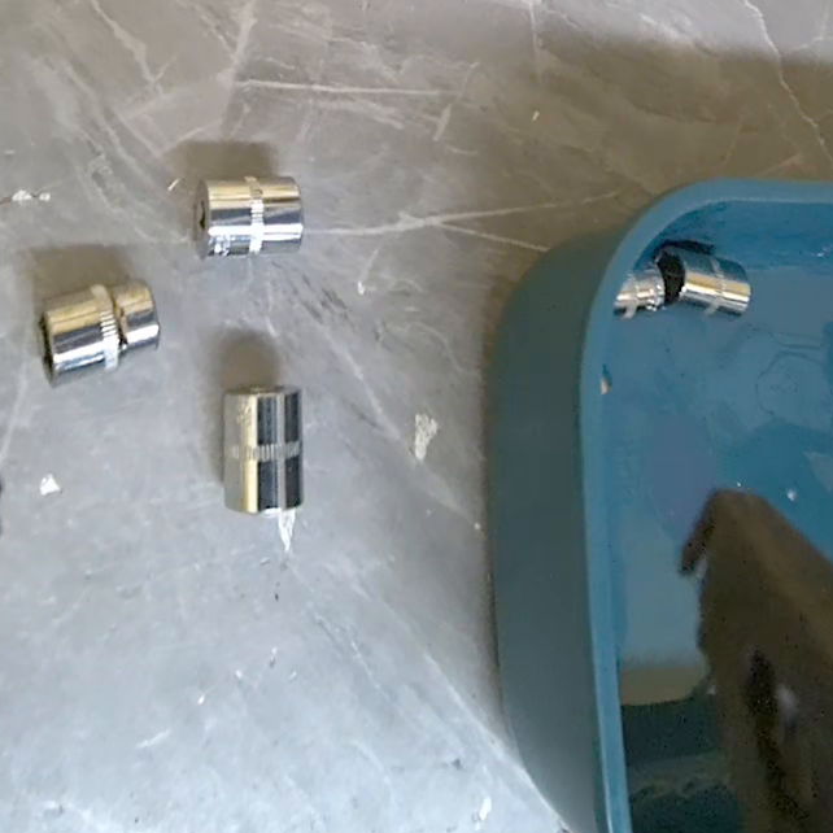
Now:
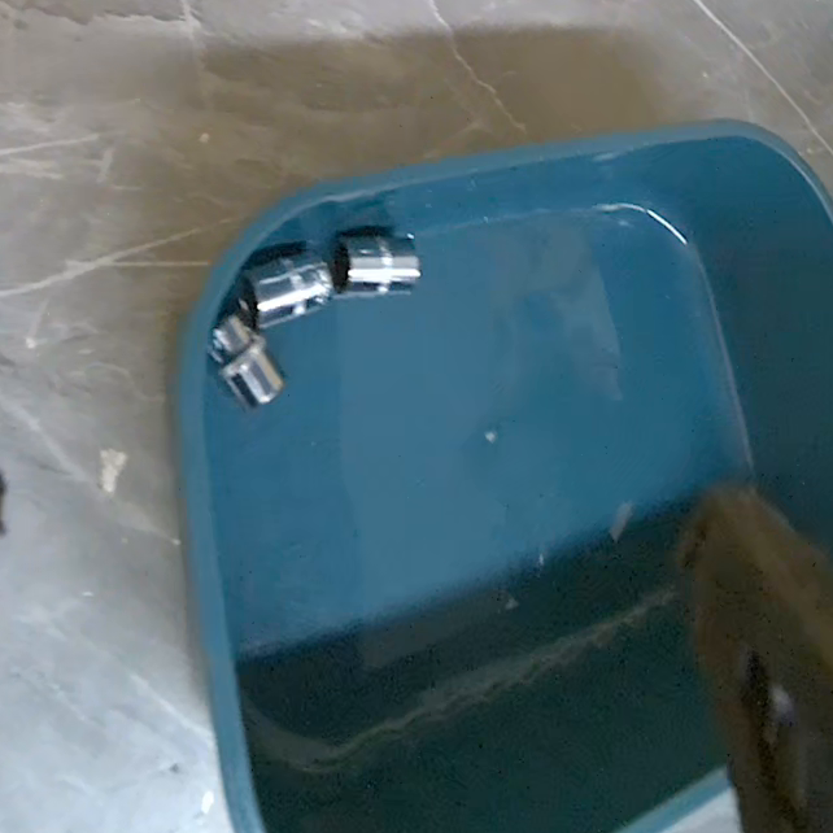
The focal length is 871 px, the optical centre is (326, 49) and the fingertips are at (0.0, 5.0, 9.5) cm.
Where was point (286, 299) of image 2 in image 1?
[623, 298]
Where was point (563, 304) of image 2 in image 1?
out of view
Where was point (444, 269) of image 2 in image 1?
[766, 303]
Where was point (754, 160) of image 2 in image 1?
out of view
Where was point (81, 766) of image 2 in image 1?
[371, 735]
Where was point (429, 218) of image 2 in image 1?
[752, 246]
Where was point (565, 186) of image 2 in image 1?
out of view
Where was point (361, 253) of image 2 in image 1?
[696, 268]
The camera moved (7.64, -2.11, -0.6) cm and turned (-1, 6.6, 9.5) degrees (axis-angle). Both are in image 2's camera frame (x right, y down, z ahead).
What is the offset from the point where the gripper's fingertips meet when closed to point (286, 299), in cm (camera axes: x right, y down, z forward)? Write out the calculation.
In image 1: (623, 298)
Lens distortion: small
With the camera's turn undone = (623, 298) rotated by (1, -6.6, -9.5) degrees = (548, 231)
Parallax in x = 548 − 286 = 262 px
Pixels from centre = 548 − 326 = 222 px
Depth = (focal length × move right − pixels from centre × move ahead) ÷ parallax = (871 × 7.64 − 222 × (-0.6)) ÷ 262 = (6654.44 − (-133.2)) ÷ 262 = 6787.64 ÷ 262 = 25.9 cm
Right of the camera ≈ -1.2 cm
Down from the camera ≈ 7.0 cm
From the fingertips = (right, down, depth) − fingertips = (-1.2, 7.0, 25.9) − (0.0, 5.0, 9.5) = (-1.2, 2.0, 16.4) cm
Between the fingers? no
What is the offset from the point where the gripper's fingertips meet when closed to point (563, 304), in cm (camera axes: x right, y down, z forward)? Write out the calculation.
In image 1: out of view, so can't triangulate
Depth ≈ 32.1 cm
Right of the camera ≈ 8.7 cm
Down from the camera ≈ 8.8 cm
From the fingertips = (right, down, depth) − fingertips = (8.7, 8.8, 32.1) − (0.0, 5.0, 9.5) = (8.7, 3.8, 22.6) cm
Between the fingers? no
